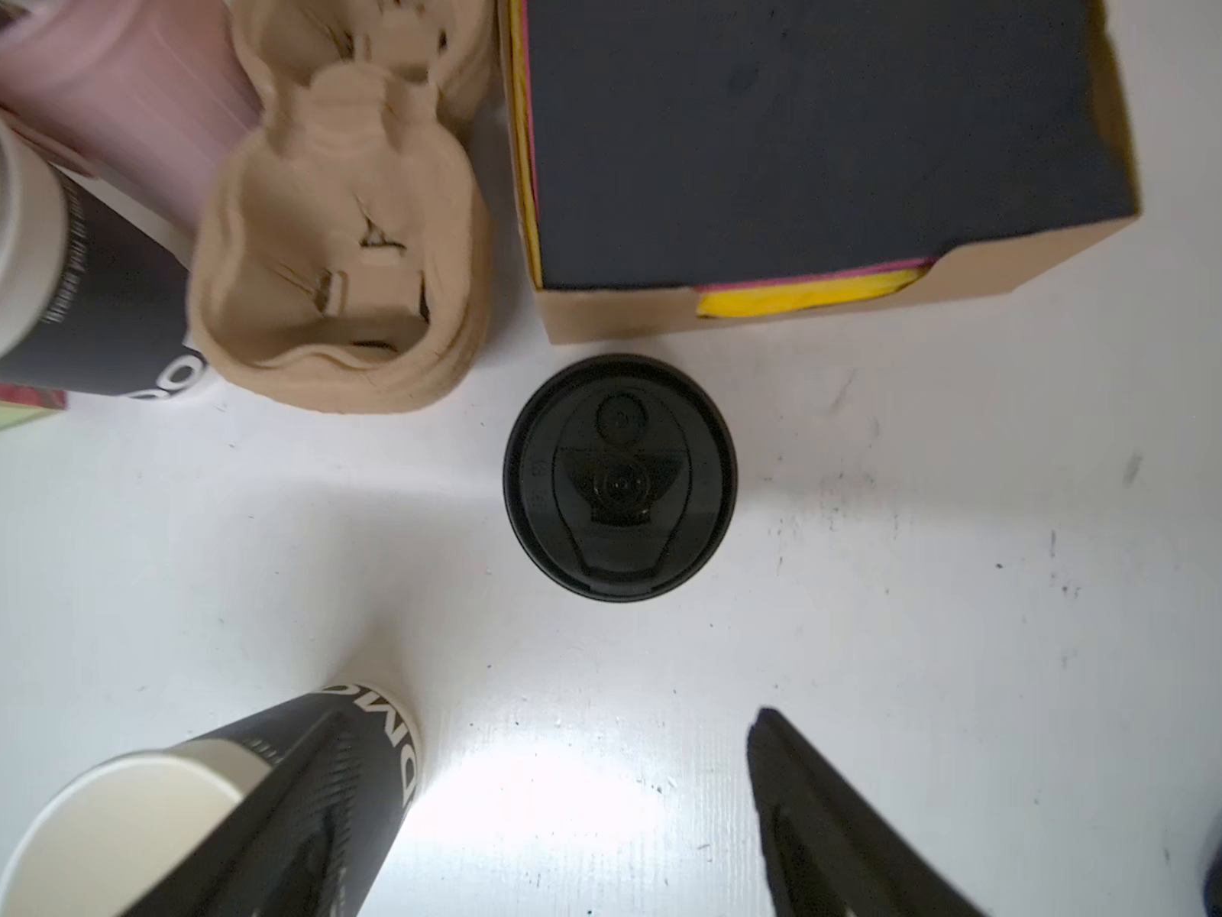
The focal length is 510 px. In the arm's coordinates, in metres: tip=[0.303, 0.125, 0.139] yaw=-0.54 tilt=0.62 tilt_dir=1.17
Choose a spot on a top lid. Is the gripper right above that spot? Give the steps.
Top lid: at (619, 453)
Where the gripper would land: (572, 623)
Error right in the picture ≈ 0.019 m
Error up in the picture ≈ 0.064 m
Picture right, in the arm's axes = (cos(yaw), sin(yaw)) = (cos(-0.54), sin(-0.54)) = (0.858, -0.514)
Picture up, in the arm's axes = (-sin(yaw), cos(yaw)) = (0.514, 0.858)
Move = error right * picture right + error up * picture up = 0.019 * (0.858, -0.514) + 0.064 * (0.514, 0.858) = (0.049, 0.045) m
New position = tip + move = (0.303, 0.125) + (0.049, 0.045) = (0.352, 0.170) m
Length of the move = sqrt(0.049^2 + 0.045^2) = 0.067 m
Lined up (within 0.02 m)? 0.067 >= 0.02, so no
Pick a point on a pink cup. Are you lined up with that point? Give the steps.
Pink cup: at (120, 74)
Where the gripper would land: (572, 623)
Error right in the picture ≈ -0.152 m
Error up in the picture ≈ 0.180 m
Picture right, in the arm's axes = (cos(yaw), sin(yaw)) = (cos(-0.54), sin(-0.54)) = (0.858, -0.514)
Picture up, in the arm's axes = (-sin(yaw), cos(yaw)) = (0.514, 0.858)
Move = error right * picture right + error up * picture up = -0.152 * (0.858, -0.514) + 0.180 * (0.514, 0.858) = (-0.038, 0.233) m
New position = tip + move = (0.303, 0.125) + (-0.038, 0.233) = (0.265, 0.358) m
Length of the move = sqrt((-0.038)^2 + 0.233^2) = 0.236 m
Lined up (within 0.02 m)? 0.236 >= 0.02, so no
